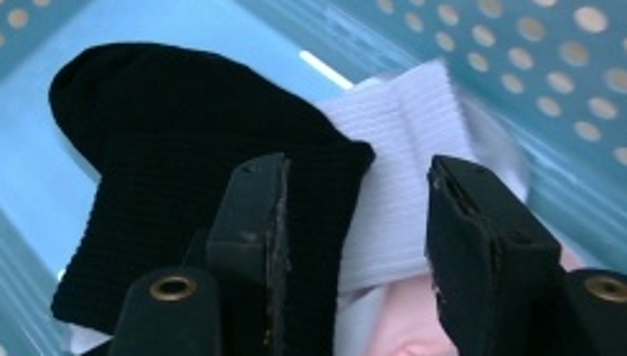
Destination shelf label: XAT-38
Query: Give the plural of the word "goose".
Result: Geese
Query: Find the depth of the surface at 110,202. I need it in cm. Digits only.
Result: 18.8
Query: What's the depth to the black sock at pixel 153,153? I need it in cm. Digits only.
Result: 19.3
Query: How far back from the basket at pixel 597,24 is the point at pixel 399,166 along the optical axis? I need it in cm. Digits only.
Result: 4.0
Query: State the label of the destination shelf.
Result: XAT-38
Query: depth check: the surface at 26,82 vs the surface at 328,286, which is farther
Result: surface at 26,82
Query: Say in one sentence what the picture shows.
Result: A robot gripper's two dark fingers are held over a blue basket containing a black sock and some white and pink fabric items.
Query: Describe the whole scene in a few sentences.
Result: A blue plastic basket with round holes in its side holds several pieces of fabric. A folded black sock lies on the left, next to a ribbed white item, with something pink below. Two dark gripper fingers reach in from the bottom of the view.
